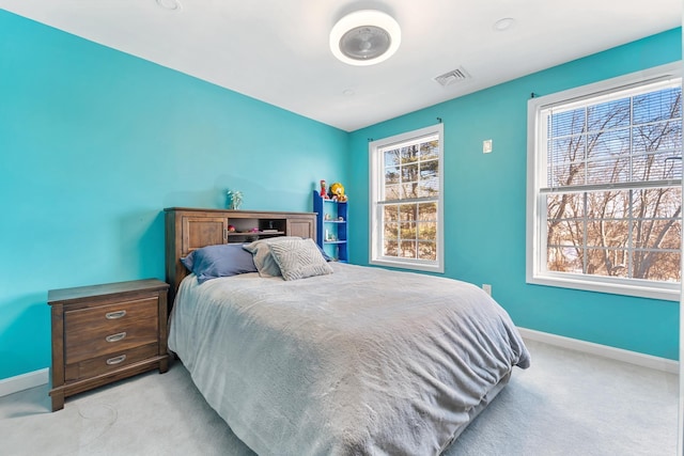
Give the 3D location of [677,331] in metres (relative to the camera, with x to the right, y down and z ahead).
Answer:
(2.56, 0.79, 2.06)

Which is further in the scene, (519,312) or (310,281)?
(519,312)

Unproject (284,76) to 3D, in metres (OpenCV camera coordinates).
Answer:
(-0.57, -1.52, 2.69)

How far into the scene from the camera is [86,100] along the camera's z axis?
2.14m

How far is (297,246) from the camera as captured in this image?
244 cm

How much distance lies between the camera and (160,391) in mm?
1834

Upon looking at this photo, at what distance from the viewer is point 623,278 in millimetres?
2299

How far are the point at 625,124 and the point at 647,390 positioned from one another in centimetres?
206

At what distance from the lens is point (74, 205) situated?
2.09 metres

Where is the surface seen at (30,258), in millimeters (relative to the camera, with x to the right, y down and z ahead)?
(-2229, 222, 1930)

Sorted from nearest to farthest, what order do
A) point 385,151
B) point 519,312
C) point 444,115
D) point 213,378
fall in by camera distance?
point 213,378, point 519,312, point 444,115, point 385,151

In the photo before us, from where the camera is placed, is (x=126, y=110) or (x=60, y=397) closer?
(x=60, y=397)

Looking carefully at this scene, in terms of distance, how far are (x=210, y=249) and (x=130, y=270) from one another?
2.39 ft

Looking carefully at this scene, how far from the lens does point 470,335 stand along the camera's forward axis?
4.69 feet

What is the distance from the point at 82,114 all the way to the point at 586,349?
4637 millimetres

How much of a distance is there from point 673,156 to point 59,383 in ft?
15.0

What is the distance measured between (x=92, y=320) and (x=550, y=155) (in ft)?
13.2

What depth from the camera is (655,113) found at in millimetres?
2170

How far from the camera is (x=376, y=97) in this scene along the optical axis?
10.4 ft

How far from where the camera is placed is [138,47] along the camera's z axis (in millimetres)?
2256

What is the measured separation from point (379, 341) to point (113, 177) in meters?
2.54

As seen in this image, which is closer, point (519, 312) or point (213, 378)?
point (213, 378)

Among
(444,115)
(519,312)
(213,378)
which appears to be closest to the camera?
(213,378)
